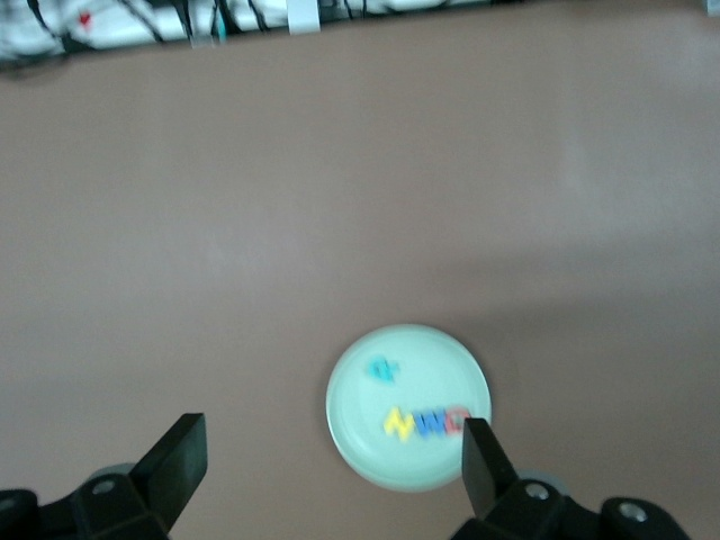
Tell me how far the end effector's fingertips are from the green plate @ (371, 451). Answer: My estimate: 42.4 centimeters.
